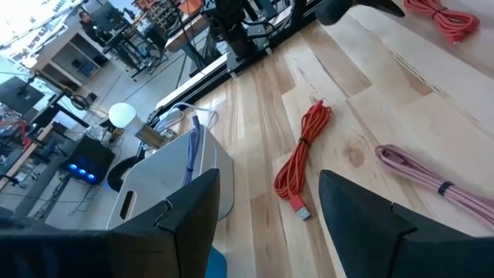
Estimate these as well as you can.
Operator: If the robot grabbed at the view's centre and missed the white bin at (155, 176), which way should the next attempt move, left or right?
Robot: left
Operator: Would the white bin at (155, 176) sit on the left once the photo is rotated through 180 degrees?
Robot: no
